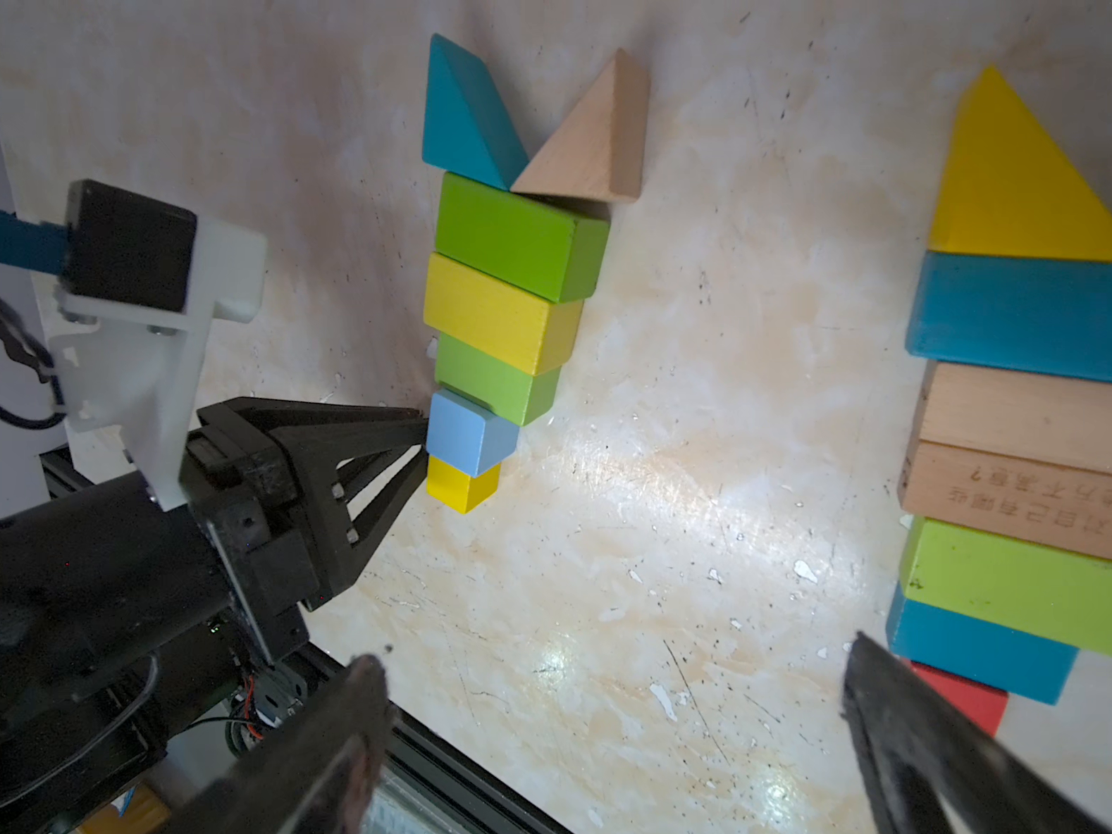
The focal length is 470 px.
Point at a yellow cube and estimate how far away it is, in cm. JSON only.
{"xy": [464, 478], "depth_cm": 22.4}
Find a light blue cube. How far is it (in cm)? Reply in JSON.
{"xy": [470, 433], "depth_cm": 21.0}
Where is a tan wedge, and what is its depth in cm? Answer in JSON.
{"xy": [594, 140], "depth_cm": 15.9}
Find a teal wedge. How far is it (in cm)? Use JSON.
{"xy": [470, 117], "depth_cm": 17.3}
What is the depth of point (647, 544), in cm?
22.4
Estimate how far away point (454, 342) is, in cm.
20.5
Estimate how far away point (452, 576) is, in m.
0.284
